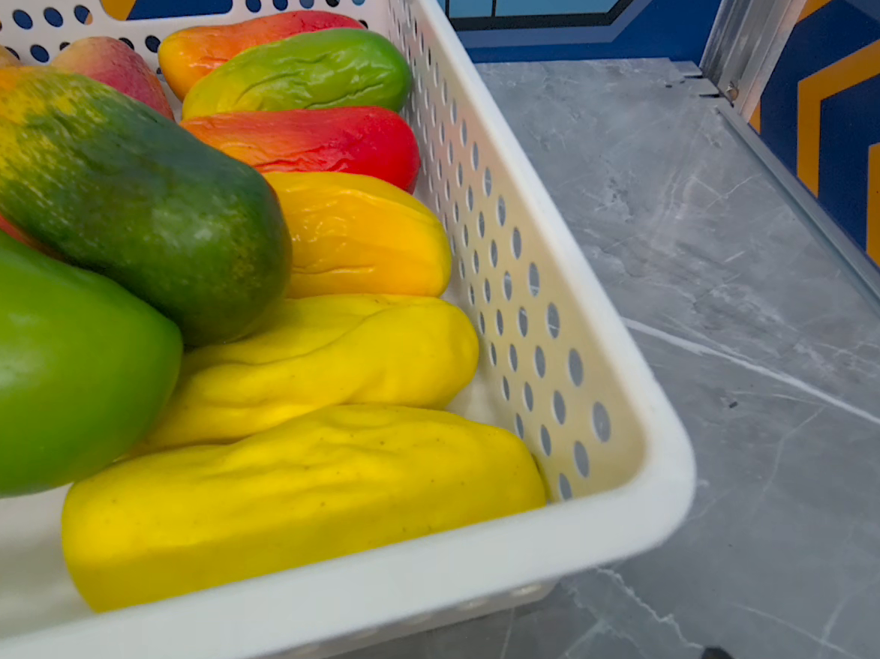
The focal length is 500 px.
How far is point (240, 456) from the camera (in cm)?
13.7
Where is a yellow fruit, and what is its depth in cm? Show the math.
Position in the image: (357, 478)
Opposite edges: (63, 548), (515, 437)
Apparent size = sqrt((515 - 63)**2 + (548 - 437)**2) = 465 px
Physical size ~ 12.1 cm
Depth = focal length * physical size / apparent size = 500 * 12.1 / 465 = 13.0 cm
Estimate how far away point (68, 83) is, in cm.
13.7
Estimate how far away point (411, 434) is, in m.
0.142
